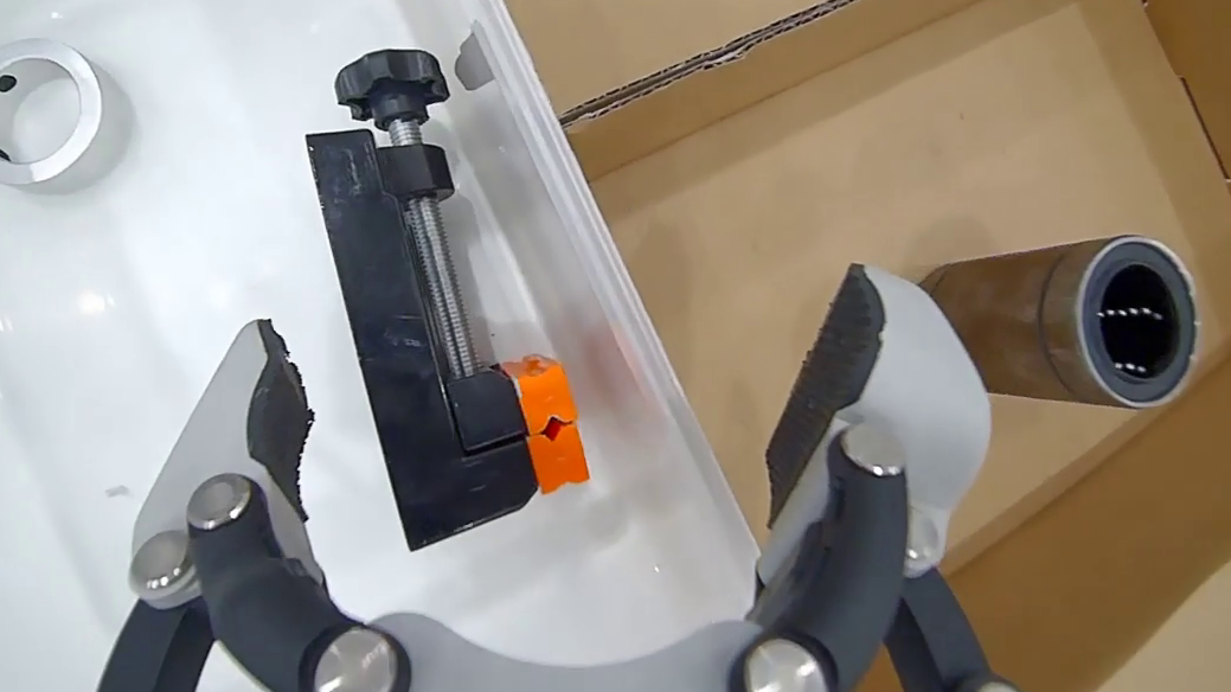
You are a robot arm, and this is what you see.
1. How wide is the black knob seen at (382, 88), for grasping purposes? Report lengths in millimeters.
19
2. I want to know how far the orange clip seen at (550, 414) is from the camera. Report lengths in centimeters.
14.7
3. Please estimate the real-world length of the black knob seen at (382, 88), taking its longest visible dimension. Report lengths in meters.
0.032
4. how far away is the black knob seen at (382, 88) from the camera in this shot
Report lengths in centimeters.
16.4
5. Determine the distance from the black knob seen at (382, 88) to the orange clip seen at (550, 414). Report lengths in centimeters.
10.4
